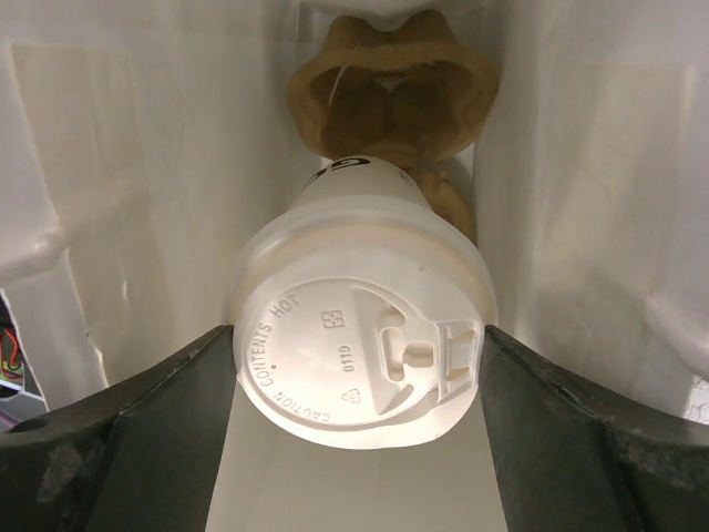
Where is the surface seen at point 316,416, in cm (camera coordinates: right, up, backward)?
(-1.1, -4.2, -13.5)

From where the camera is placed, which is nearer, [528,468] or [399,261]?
[528,468]

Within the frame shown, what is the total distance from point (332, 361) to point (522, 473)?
0.054 m

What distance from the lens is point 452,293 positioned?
0.124 meters

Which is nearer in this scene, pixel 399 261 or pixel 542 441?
pixel 542 441

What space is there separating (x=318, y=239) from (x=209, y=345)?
0.038 metres

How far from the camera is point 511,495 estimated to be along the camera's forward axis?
111mm

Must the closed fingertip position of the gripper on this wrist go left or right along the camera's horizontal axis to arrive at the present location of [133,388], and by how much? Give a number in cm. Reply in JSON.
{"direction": "left", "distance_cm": 4.4}

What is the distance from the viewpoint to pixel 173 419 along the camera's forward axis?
0.094 metres

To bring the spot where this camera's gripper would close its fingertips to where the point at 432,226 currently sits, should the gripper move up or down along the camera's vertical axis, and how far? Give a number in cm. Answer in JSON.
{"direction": "up", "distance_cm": 3.0}

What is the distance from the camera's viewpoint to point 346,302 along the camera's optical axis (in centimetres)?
12.4

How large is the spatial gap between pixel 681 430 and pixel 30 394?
22.19 inches

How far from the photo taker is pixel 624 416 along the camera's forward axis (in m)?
0.075

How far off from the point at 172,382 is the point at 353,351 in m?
0.049

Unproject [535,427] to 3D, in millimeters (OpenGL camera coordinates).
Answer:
(36, -32, -95)

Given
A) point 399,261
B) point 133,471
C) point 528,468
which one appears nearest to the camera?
point 133,471

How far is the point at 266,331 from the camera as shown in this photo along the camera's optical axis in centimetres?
12.7

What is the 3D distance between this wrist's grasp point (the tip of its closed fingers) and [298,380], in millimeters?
26

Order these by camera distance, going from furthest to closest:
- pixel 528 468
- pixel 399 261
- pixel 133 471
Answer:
pixel 399 261 > pixel 528 468 > pixel 133 471

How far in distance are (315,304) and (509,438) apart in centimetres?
5.7

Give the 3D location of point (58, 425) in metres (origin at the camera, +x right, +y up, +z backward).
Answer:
(-0.045, -0.024, -0.072)

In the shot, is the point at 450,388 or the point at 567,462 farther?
the point at 450,388

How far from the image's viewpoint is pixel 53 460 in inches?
2.31

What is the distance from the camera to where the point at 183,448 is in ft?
0.326

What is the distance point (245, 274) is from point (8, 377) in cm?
47.3

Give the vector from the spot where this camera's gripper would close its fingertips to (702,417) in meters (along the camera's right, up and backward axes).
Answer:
(0.279, -0.101, -0.227)

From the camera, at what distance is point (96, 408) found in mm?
83
